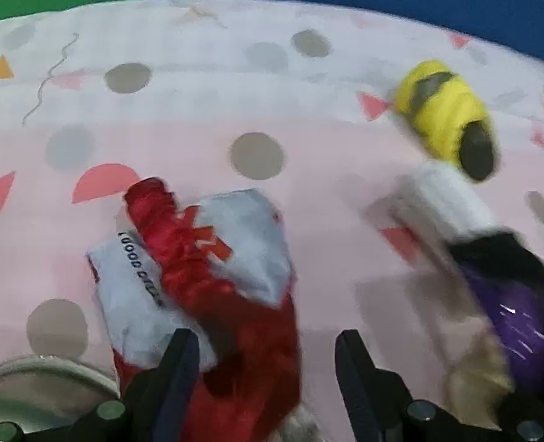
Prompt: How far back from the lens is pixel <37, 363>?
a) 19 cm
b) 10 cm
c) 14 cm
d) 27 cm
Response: c

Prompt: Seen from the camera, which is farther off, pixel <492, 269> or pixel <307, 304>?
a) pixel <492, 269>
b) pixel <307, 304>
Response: b

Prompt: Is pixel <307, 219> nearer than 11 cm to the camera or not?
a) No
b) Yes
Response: a

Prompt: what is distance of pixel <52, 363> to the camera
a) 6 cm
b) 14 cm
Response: b

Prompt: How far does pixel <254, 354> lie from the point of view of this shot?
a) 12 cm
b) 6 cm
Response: a

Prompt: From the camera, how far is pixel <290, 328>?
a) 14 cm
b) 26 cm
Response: a

